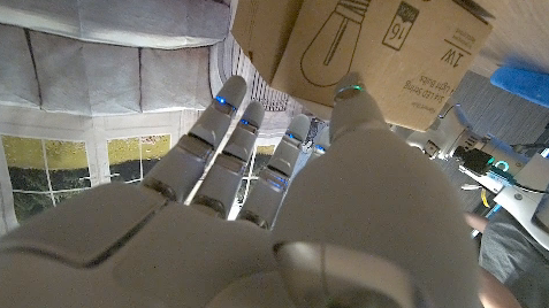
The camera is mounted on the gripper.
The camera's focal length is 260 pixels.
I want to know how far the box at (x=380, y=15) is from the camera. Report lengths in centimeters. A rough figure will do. 15
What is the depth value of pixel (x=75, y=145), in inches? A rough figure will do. 24
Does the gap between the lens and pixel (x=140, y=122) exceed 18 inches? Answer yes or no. Yes
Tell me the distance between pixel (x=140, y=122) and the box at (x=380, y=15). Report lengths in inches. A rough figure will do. 26
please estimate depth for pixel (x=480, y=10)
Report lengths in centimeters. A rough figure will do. 17
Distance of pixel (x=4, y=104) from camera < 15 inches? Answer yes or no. No
